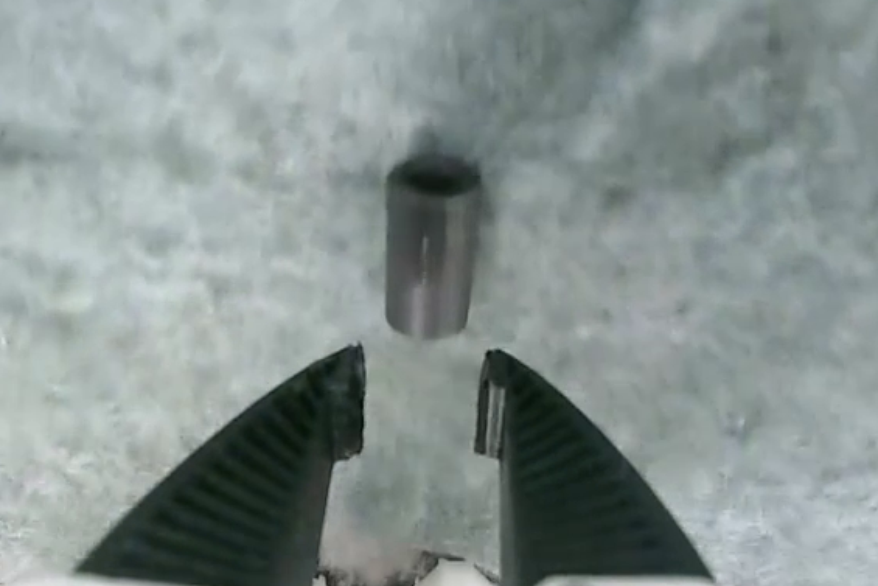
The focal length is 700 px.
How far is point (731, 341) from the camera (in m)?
0.161
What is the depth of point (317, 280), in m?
0.156
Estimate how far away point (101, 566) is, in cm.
7.8
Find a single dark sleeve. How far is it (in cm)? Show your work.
Pixel: (434, 246)
Endpoints: (435, 153), (435, 338)
Apparent span = 338 - 153 = 185 px
Real span ≈ 3.9 cm
Depth = focal length * real span / apparent span = 700 * 3.9 / 185 = 14.8 cm
